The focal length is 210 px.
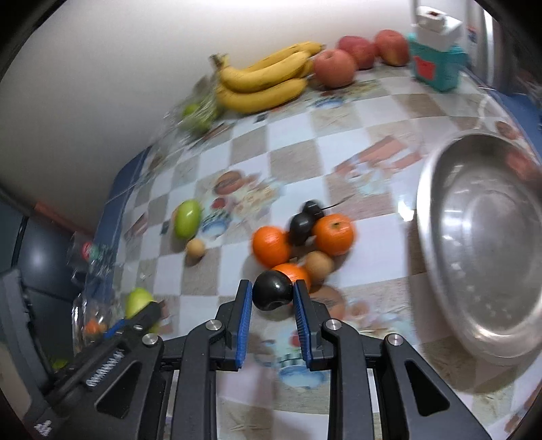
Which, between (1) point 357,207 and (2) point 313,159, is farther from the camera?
(2) point 313,159

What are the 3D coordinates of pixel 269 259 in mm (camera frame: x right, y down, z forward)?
(-1, 23, 181)

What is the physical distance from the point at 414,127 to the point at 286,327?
0.271 m

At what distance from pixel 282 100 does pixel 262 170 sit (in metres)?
0.143

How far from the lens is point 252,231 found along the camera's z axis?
23.5 centimetres

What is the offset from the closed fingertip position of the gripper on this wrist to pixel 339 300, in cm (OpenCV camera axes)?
(6.0, 2.2, 3.8)

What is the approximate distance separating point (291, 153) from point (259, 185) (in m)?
0.059

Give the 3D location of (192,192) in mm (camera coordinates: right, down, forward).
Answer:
(-125, -66, 314)

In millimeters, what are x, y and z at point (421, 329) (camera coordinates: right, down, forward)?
(126, 80, 124)

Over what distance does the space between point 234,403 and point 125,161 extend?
0.765 metres

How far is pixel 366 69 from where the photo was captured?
25.8 centimetres

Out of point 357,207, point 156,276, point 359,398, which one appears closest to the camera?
point 359,398

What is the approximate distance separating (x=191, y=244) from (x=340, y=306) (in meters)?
0.181

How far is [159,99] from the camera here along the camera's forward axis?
1.311ft

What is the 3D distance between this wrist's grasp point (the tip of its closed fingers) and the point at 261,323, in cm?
8.0

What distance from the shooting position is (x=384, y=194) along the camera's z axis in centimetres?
18.1

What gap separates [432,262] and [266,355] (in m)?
0.164

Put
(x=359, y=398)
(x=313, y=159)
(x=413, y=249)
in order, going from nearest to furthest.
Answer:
(x=359, y=398)
(x=413, y=249)
(x=313, y=159)

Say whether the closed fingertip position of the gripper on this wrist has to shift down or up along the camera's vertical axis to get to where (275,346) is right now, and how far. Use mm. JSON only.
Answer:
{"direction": "down", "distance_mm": 70}

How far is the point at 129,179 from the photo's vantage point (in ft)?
1.642

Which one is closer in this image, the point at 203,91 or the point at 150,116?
the point at 203,91

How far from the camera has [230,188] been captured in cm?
27.6

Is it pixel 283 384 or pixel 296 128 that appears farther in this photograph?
pixel 296 128

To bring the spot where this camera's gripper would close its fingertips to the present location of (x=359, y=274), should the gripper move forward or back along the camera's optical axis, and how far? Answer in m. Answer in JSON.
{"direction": "forward", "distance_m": 0.039}

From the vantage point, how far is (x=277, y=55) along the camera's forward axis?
267 mm

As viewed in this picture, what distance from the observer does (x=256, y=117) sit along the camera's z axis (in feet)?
1.035

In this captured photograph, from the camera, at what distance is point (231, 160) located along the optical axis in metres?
0.295
